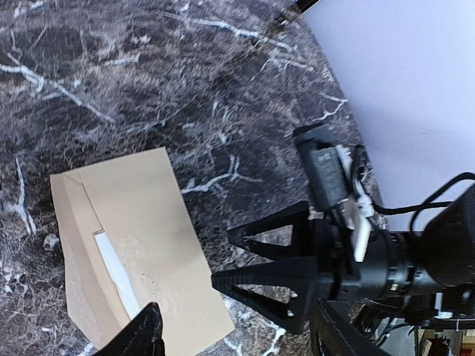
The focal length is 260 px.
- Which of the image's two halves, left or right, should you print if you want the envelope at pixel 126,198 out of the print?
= right
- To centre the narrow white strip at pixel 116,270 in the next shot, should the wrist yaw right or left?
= left
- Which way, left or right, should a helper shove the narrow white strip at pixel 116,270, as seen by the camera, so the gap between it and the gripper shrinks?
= right
